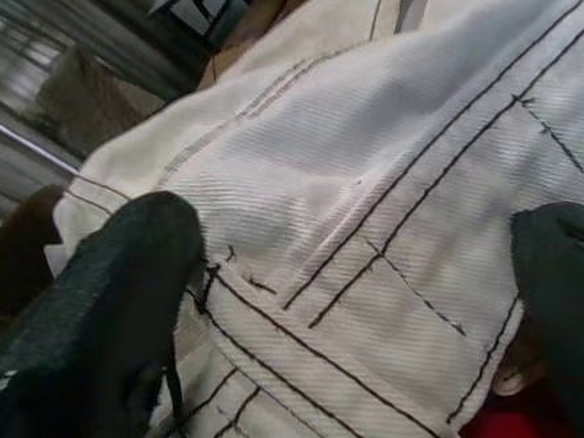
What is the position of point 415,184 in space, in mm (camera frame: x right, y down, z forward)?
(23, -7, 101)

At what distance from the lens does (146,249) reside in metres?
0.08

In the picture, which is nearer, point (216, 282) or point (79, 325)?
point (79, 325)

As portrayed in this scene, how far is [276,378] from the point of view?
3.76 inches

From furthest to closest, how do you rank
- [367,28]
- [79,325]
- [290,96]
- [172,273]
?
[367,28]
[290,96]
[172,273]
[79,325]

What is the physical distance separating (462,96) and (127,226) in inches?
2.67

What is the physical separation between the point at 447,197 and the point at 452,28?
0.120 ft

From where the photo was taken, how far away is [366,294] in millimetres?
97

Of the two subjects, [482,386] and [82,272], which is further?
[482,386]

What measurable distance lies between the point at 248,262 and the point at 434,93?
0.165ft

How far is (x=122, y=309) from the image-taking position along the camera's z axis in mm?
72

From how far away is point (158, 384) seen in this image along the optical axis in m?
0.08

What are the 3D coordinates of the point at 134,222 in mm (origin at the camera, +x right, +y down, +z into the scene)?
(-25, 1, 86)

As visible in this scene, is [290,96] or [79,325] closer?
[79,325]

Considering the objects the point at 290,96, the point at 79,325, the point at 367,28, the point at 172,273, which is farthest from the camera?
the point at 367,28

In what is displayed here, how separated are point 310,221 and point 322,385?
0.03 meters

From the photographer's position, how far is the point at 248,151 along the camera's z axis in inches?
4.72

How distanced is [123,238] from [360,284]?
41mm

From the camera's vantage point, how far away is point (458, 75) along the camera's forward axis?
0.354 feet

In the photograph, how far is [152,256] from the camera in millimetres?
83

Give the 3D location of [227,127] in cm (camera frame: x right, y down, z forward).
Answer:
(-1.7, -2.4, 13.9)

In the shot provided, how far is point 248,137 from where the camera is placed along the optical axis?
12.2cm

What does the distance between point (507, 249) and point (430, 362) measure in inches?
0.99
